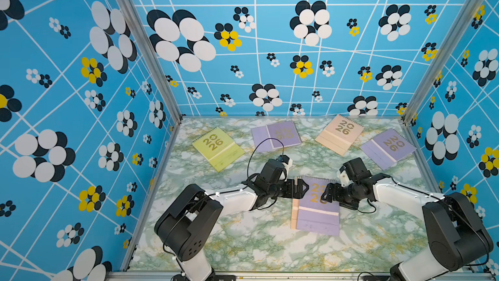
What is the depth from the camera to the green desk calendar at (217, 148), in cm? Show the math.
Opposite edges: (206, 159), (228, 137)
True span ≈ 14.3 cm
Span in pixels = √((228 - 206)² + (159 - 137)²) = 31 px
Focal length ≈ 240 px
Distance = focal length × true span / span in pixels = 240 × 14.3 / 31 = 110.7 cm
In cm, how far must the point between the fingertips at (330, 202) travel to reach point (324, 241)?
14.3
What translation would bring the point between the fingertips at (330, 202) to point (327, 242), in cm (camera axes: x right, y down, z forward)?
-2.5, 12.2, -7.3
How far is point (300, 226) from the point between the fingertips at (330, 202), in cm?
15.0
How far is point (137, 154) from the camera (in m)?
0.938
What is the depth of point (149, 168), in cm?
104.9
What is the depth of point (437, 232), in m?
0.464
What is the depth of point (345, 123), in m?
1.186
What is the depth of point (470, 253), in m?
0.447
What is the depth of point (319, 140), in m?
1.141
